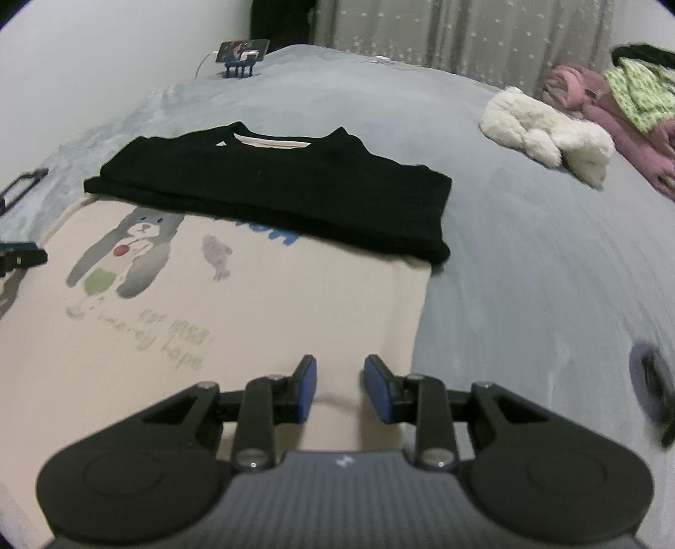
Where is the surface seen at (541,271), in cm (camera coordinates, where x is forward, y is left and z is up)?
(24.2, -17.6, 1.8)

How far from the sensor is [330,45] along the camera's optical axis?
1.821m

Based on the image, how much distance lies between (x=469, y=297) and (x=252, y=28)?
2504mm

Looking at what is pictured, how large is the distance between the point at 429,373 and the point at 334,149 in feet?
0.871

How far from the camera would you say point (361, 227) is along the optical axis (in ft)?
0.740

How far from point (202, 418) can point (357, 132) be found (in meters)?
0.431

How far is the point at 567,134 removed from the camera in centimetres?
40.7

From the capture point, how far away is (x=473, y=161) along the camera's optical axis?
0.387 m

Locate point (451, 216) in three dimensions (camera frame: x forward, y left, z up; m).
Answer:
(0.281, -0.101, 0.071)

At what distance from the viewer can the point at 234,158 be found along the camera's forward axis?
0.304 metres

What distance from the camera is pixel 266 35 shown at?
156.8cm

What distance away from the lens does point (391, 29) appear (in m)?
1.649

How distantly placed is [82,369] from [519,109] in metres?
0.736

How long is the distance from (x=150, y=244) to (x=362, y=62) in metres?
1.162

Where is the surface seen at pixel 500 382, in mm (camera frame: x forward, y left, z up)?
(168, -95, -55)

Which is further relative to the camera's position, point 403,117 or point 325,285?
point 403,117

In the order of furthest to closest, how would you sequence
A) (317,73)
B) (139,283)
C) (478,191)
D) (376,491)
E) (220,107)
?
(317,73), (220,107), (478,191), (139,283), (376,491)

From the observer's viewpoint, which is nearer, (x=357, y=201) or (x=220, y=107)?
(x=357, y=201)

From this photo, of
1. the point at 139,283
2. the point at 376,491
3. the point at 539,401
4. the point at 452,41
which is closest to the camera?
the point at 376,491

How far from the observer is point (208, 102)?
50.8 centimetres

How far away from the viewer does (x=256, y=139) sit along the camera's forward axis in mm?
358

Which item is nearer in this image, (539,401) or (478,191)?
(539,401)

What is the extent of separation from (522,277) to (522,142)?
37.9 cm
